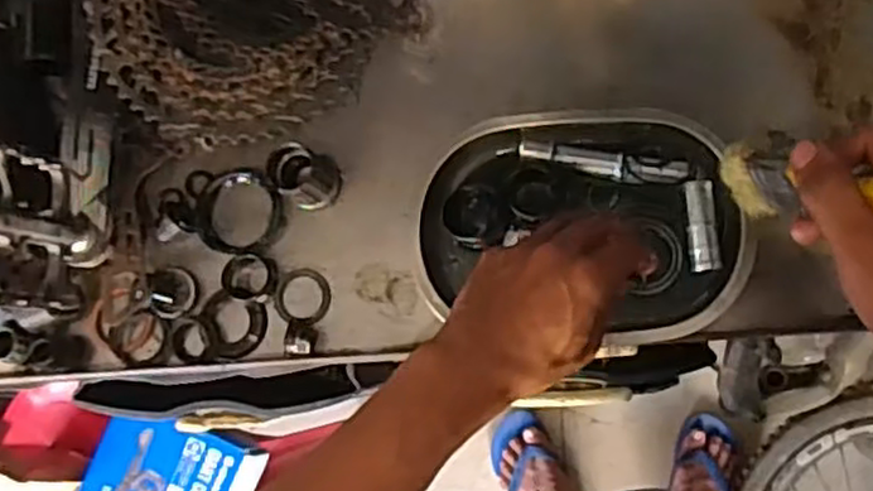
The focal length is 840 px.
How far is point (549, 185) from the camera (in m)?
0.55
